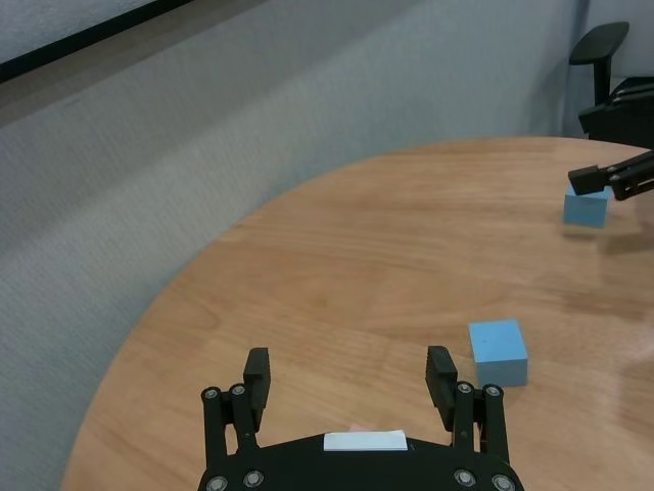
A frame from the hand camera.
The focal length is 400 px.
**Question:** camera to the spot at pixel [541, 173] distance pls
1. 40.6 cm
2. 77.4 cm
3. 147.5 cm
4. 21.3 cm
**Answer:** 1.

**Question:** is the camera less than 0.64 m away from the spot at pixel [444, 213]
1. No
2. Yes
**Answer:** 2.

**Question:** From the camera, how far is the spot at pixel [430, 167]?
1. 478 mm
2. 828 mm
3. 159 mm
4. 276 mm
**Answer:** 1.

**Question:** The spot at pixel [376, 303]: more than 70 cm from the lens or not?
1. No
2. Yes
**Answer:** 1.

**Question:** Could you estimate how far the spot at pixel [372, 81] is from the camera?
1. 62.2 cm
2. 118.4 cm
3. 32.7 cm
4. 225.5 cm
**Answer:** 1.

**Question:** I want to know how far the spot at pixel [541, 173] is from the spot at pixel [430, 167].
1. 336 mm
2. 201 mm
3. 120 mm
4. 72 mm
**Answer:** 3.

